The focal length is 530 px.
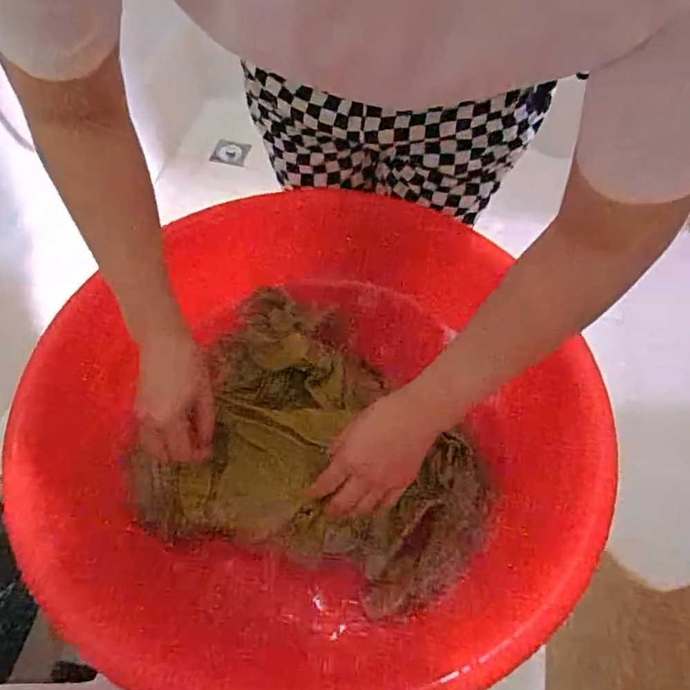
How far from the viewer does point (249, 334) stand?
656 mm

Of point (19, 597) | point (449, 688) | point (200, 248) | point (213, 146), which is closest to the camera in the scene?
point (449, 688)

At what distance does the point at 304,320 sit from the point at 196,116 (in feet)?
3.939

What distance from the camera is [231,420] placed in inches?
23.24

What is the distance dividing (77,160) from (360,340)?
362 millimetres

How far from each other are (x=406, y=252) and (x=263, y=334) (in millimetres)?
207

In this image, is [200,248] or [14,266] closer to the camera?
[200,248]

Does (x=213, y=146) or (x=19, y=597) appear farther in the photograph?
(x=213, y=146)

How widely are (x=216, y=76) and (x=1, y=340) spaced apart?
1.040 metres

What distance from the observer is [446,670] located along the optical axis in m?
0.461

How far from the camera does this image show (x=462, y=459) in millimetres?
547

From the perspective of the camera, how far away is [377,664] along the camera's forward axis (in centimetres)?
47.4

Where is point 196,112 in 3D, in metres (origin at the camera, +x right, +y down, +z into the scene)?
(-0.447, -0.699, 1.593)

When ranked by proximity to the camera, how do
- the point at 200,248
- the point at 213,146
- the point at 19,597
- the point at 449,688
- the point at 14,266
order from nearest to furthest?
the point at 449,688, the point at 19,597, the point at 200,248, the point at 14,266, the point at 213,146

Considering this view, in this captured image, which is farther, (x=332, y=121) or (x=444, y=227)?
(x=444, y=227)

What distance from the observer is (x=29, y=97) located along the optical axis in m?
0.397

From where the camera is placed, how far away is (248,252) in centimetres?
67.6

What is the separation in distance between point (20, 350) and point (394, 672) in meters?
0.893

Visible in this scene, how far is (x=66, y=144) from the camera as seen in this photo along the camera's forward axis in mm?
421

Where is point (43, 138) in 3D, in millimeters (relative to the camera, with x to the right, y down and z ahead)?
(-235, -161, 414)

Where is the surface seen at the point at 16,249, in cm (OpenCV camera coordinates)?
(-62.4, -18.1, 100.7)

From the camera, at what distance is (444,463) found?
0.551 meters

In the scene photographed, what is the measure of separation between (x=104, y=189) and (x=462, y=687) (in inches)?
20.28
